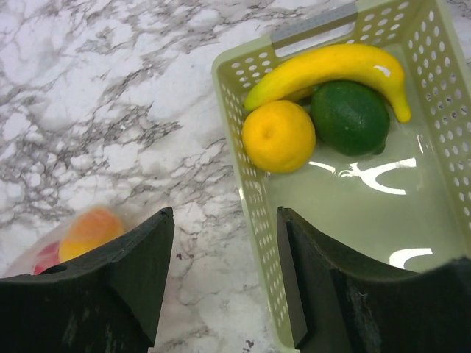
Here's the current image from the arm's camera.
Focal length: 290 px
1. To find the curved yellow plastic banana at (x=363, y=64) in a copy of this photo flipped top-to-bottom, should you look on the left or right?
right
2. Should a centred tool travel towards or away from the right side of the frame to grab the pale green slotted plastic basket at (x=405, y=215)?
towards
3. Would the curved yellow plastic banana at (x=363, y=64) be right of centre in a horizontally flipped copy of this image?
no
